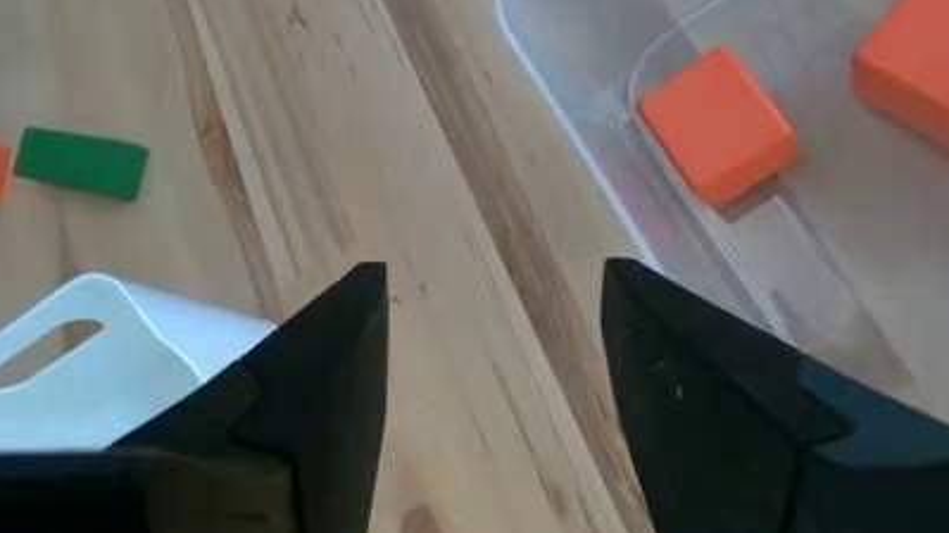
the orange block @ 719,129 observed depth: 20.3 cm
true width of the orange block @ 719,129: 2.9 cm
